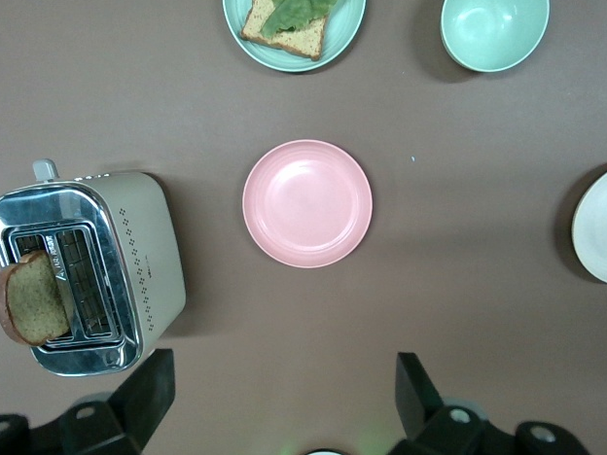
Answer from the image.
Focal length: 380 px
distance camera the brown table at 462,304
(Unit: m) Answer in JSON.
=> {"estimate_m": 0.613}
Range to the green plate at 338,37 (m)? Answer in JSON.
=> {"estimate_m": 0.533}
is the toaster at 93,270 closer than 0.3 m to the camera
Answer in JSON.
=> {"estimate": false}
Taking the green bowl at 493,26 as the reference, how far behind it is the spot at 354,378 in depth (m)? Answer in JSON.
=> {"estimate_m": 0.140}
What distance separates the toaster at 93,270 from the spot at 569,196 (m)? Answer in JSON.
=> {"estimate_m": 0.685}
Estimate the depth separation of the spot at 503,358 relative to the spot at 576,90. (Unit: m) Answer in JSON.
=> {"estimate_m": 0.092}
How far apart are the green plate at 338,37 and the pink plate at 306,203 in real space, point to point (m)? Answer in JSON.
=> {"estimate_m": 0.245}
